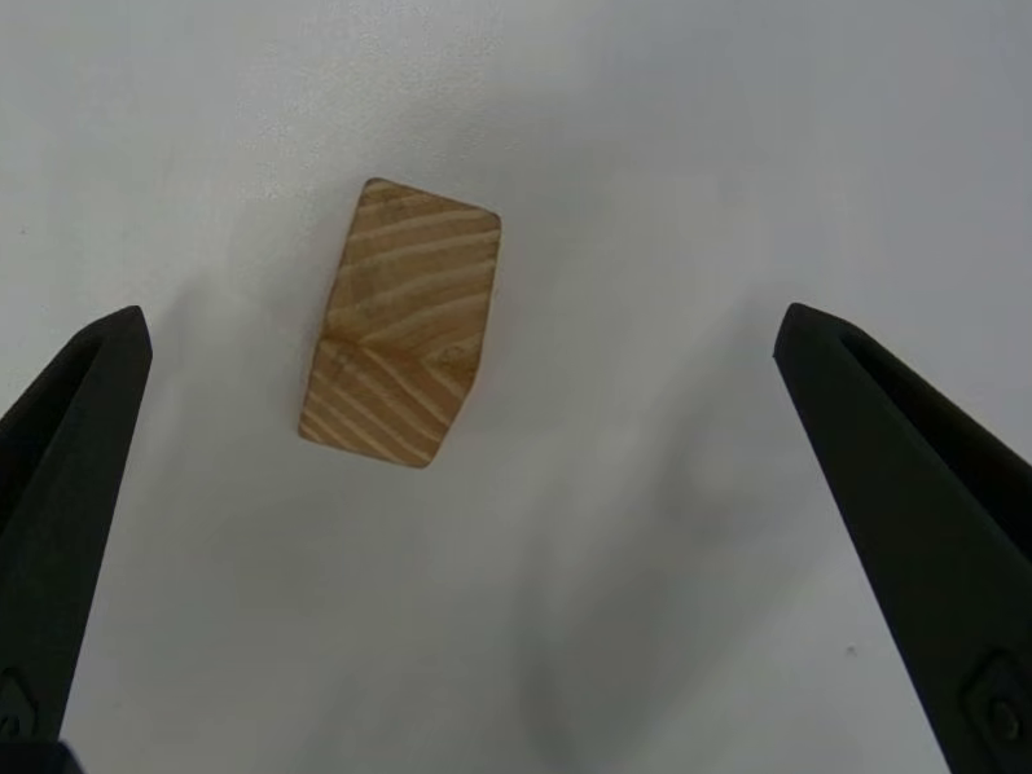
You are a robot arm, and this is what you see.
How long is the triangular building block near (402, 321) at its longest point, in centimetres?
4.8 centimetres.
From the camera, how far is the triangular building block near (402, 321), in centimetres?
The depth is 12.9 centimetres.
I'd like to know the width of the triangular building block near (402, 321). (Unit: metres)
My estimate is 0.025 metres.
